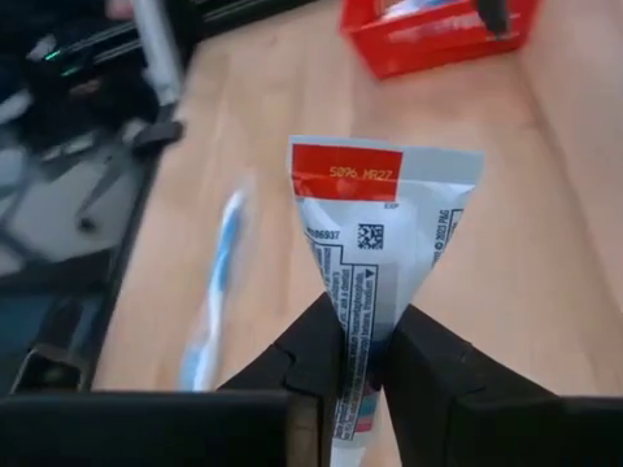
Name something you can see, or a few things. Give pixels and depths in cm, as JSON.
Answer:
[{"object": "white tube", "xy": [371, 247], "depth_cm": 7.8}]

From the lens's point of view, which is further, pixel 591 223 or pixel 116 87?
pixel 116 87

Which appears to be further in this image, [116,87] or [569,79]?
[116,87]

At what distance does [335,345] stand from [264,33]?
0.47 meters

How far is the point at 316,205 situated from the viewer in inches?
3.05

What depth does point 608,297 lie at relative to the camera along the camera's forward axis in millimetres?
206

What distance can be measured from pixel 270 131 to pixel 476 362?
33.6cm

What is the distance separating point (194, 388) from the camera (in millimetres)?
266

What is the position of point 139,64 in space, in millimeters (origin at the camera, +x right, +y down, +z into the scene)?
(-221, -219, 550)

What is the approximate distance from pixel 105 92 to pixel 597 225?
0.61 m

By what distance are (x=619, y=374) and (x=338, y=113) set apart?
266 millimetres

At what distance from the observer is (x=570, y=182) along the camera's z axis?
246 mm

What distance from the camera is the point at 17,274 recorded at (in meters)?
0.74

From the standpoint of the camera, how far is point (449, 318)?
0.756ft

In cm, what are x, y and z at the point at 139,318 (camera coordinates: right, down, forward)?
(-12.7, 6.3, 31.6)

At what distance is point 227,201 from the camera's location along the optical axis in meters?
0.35

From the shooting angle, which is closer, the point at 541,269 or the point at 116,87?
the point at 541,269

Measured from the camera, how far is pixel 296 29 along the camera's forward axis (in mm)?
455
